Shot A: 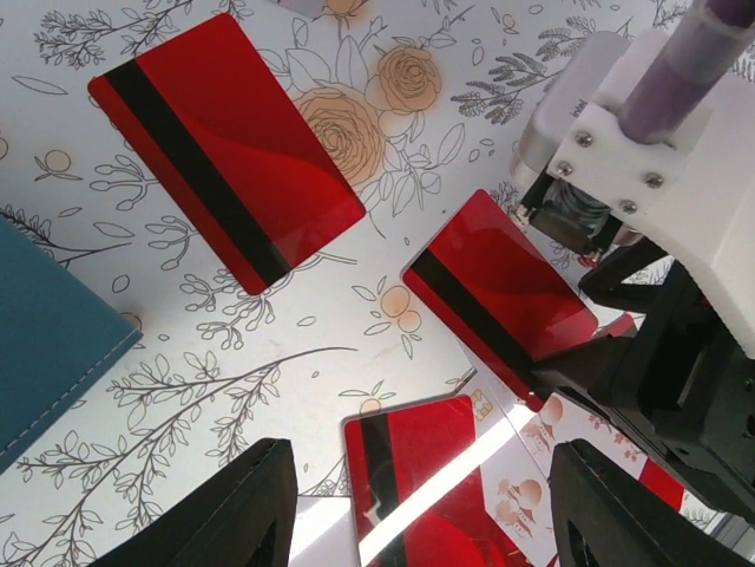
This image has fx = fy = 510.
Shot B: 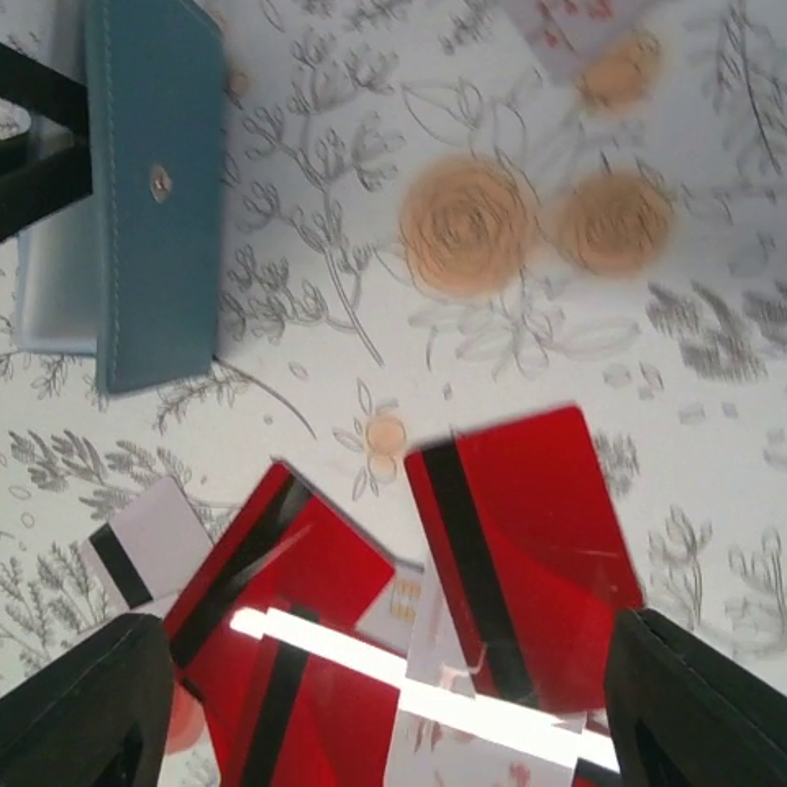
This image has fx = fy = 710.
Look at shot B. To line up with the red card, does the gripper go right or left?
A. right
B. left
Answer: A.
